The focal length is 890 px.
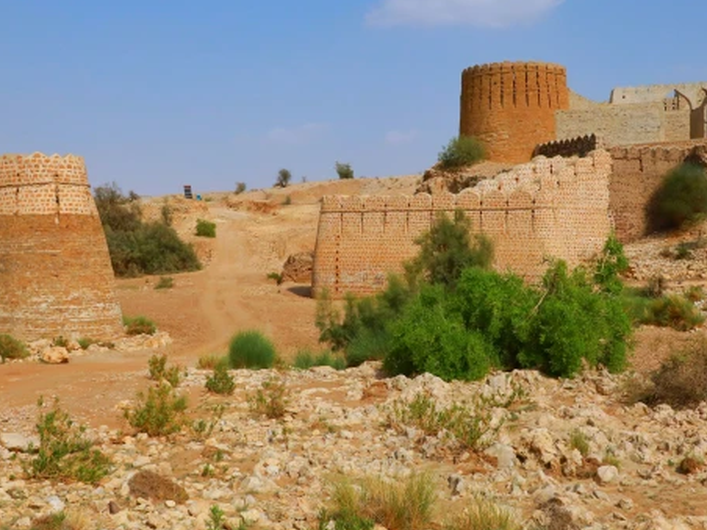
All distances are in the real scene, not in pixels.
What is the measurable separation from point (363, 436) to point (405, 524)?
7.91ft

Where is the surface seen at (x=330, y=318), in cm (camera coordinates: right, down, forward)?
(-37, 87, 1480)

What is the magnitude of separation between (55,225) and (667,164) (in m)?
16.1

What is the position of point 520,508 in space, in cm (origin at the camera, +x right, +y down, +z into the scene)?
(119, 173, 637)

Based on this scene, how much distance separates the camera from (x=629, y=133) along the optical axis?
92.7ft

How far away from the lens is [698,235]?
22.2m

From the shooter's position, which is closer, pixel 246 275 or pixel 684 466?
pixel 684 466

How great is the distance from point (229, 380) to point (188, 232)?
2969 cm

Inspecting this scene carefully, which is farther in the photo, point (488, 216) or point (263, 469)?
point (488, 216)

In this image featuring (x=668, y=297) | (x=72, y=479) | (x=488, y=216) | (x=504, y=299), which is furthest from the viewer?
(x=488, y=216)

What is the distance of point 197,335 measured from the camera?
18009 millimetres

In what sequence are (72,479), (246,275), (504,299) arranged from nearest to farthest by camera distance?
(72,479), (504,299), (246,275)

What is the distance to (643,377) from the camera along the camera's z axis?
35.0ft

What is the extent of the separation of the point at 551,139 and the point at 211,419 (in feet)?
74.1

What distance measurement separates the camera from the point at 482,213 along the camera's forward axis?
773 inches

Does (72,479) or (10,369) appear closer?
(72,479)

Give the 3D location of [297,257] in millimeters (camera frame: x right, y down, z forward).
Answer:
(-1664, -242, 26984)

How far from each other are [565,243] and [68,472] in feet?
49.6

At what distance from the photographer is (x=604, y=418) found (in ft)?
29.6

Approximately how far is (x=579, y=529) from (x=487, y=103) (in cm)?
2522

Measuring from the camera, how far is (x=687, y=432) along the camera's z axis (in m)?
8.60

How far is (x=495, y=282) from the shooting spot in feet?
38.9

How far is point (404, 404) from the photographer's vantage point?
29.9 feet
